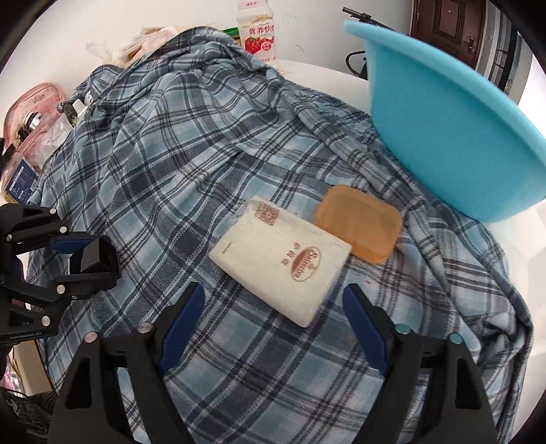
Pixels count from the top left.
(1) Tell me by how much the surface at (353,102) is farther from the camera than the surface at (236,236). In m, please.
Solution: ~0.111 m
(2) What's the camera's distance to the surface at (226,340), in m?
Solution: ~0.121 m
(3) Compute the depth of the surface at (114,259) in camera coordinates. In m, please.
Solution: ~0.132 m
(4) Tell me whether the surface at (357,309) is closer to the camera than the surface at (171,217). Yes or no?
Solution: yes
